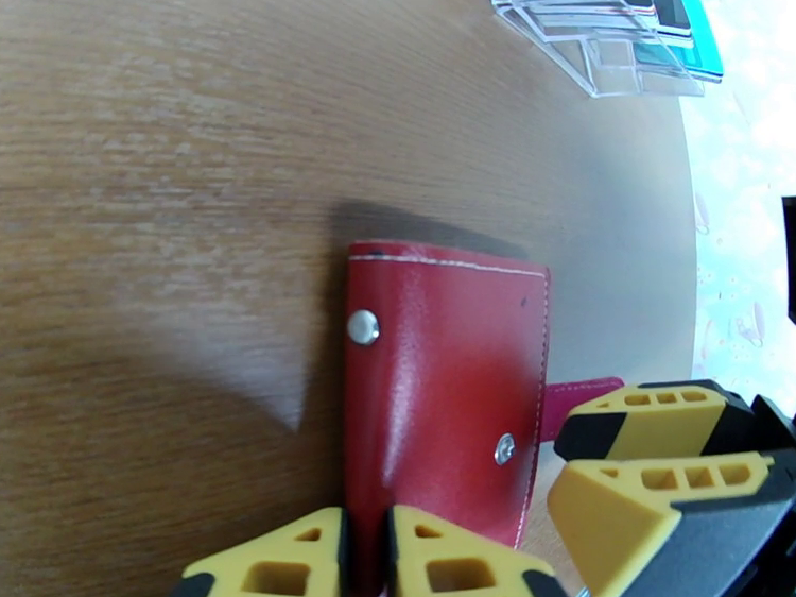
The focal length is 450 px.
Q: is the red card holder near x=448, y=380 more right than the gripper fingers
Yes or no?
A: yes
Q: How far must I push the gripper forward so the fingertips line up with the red card holder near x=448, y=380? Report lengths in inches.
A: 0.5
